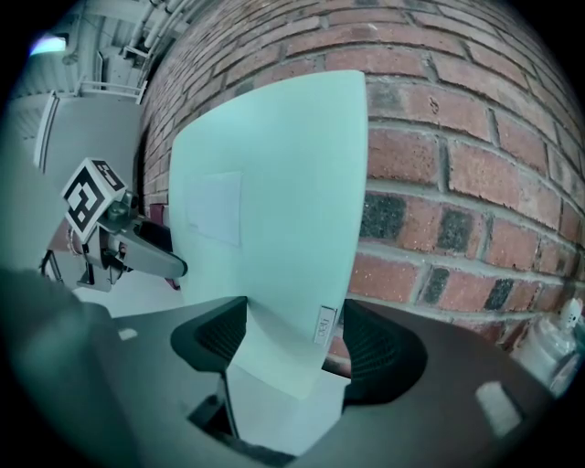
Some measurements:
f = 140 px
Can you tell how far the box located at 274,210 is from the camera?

About 0.080 metres.

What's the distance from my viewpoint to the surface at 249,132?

About 0.080 metres.

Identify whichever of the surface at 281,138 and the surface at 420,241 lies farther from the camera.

The surface at 420,241.

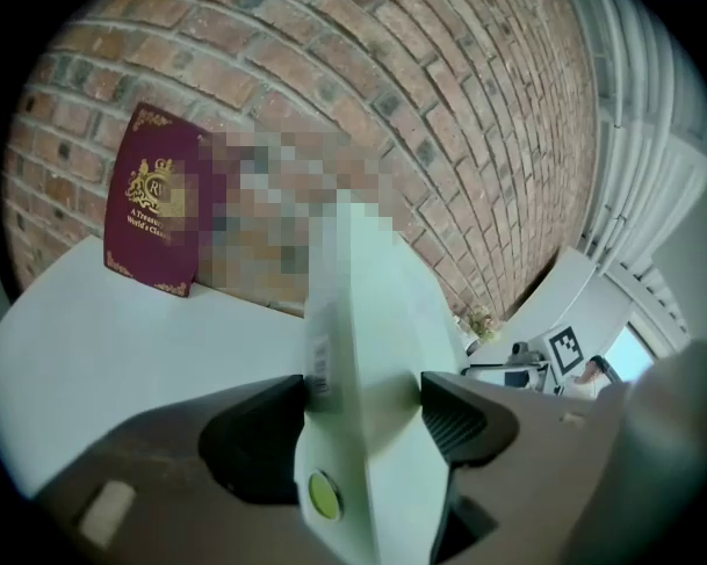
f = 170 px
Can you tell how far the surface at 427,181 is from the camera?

About 0.283 metres.

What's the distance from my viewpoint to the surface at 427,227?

About 0.349 metres.

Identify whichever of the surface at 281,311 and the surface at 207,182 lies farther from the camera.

The surface at 281,311.

